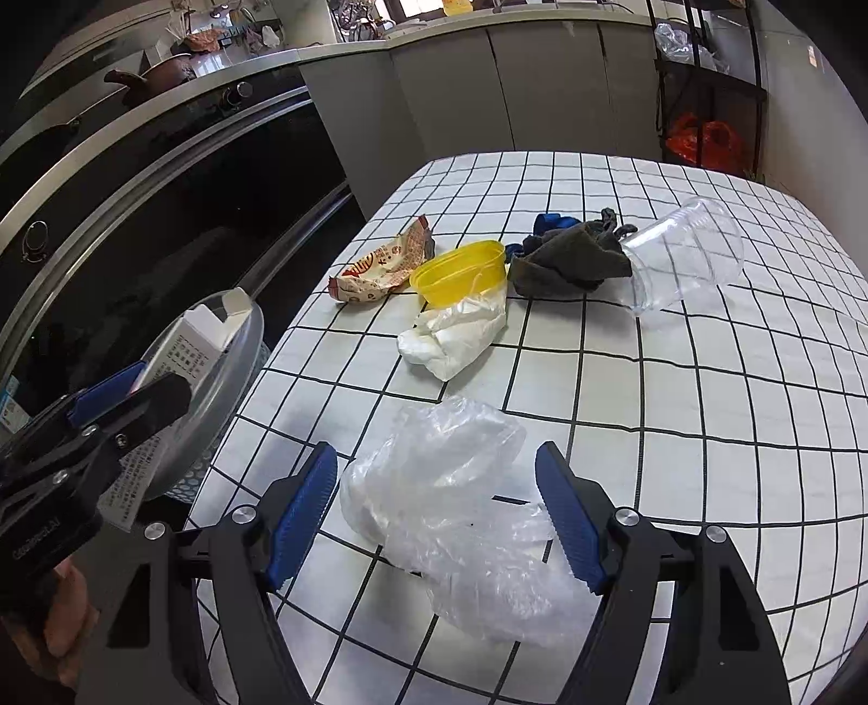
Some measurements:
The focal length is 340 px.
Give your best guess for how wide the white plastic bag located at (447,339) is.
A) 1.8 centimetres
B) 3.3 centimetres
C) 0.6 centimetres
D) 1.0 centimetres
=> B
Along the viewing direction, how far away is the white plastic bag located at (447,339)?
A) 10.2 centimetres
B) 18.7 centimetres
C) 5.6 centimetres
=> B
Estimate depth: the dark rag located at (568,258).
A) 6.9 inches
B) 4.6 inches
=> A
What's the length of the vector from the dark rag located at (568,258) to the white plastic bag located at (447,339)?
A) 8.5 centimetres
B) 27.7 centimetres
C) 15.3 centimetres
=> A
